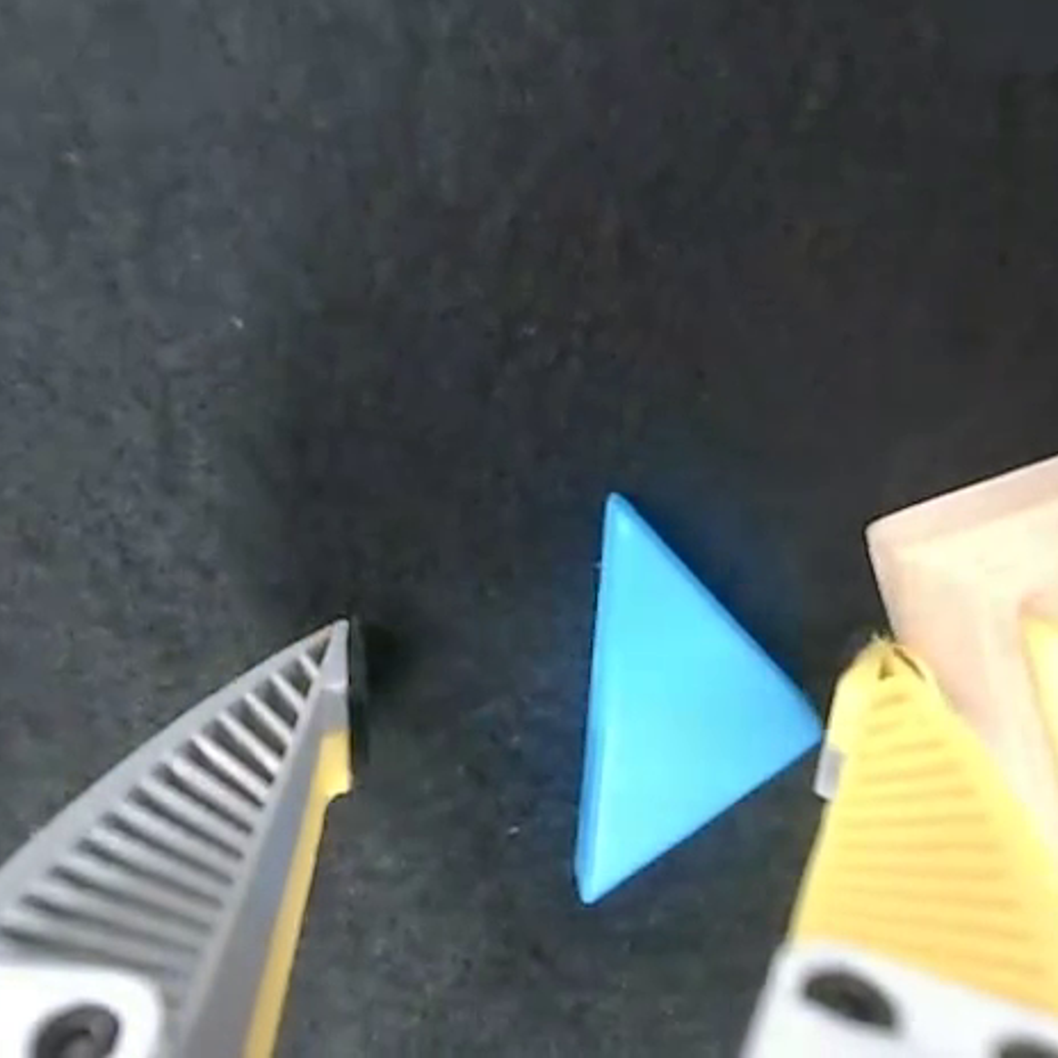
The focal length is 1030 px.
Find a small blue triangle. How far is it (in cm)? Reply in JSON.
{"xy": [698, 717], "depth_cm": 11.0}
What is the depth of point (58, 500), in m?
0.115
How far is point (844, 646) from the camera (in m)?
0.113
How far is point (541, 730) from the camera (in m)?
0.119
